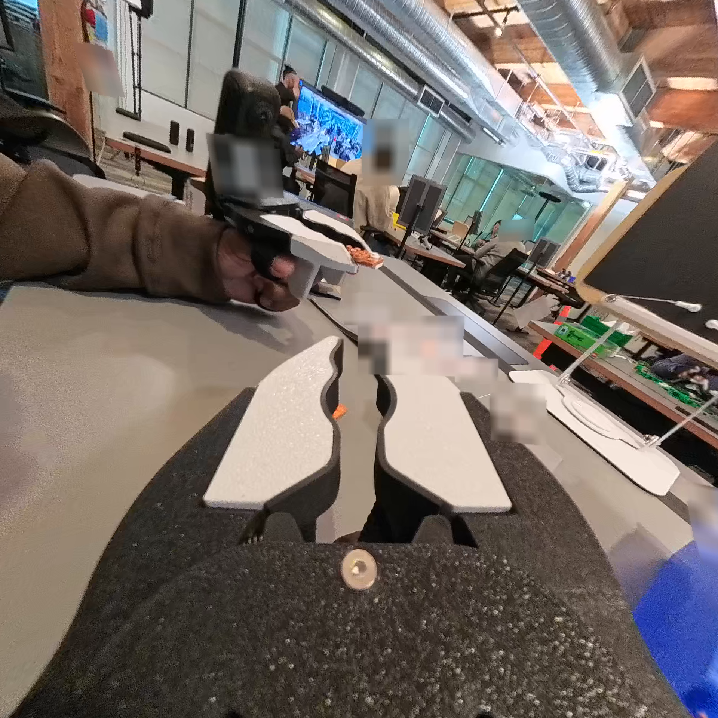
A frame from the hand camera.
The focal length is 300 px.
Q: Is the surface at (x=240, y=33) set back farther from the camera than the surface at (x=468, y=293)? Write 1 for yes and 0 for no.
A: 0
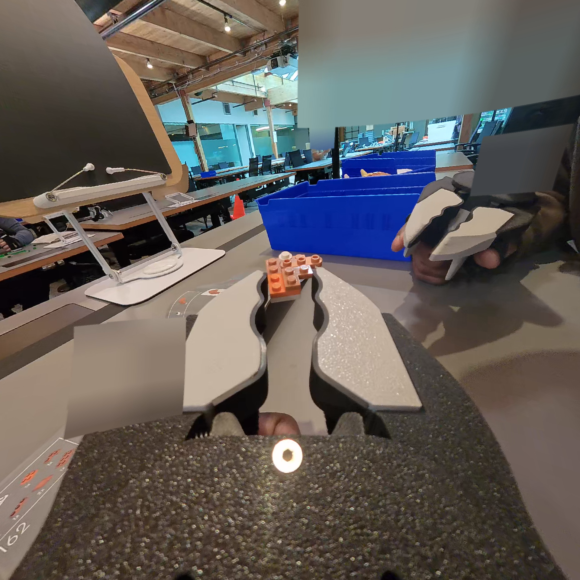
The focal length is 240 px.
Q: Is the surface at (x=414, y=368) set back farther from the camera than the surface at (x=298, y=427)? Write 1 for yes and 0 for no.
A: 0
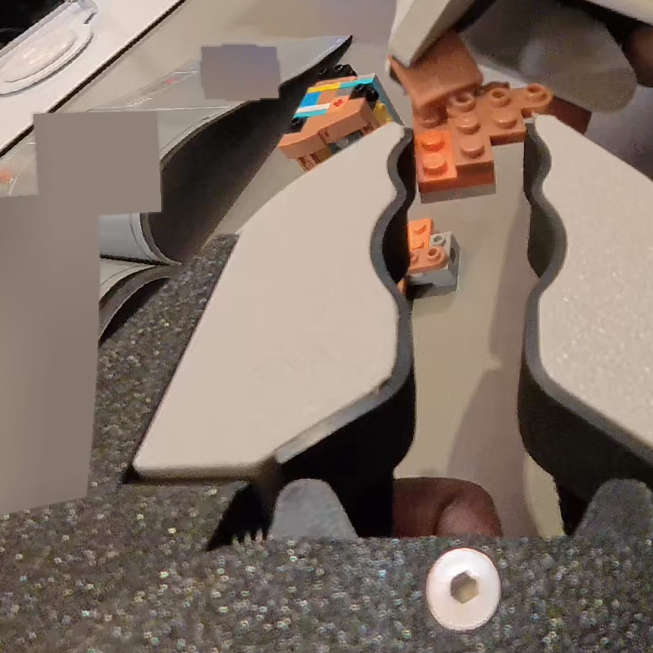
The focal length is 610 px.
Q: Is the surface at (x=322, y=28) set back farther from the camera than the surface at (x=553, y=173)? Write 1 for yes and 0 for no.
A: 1
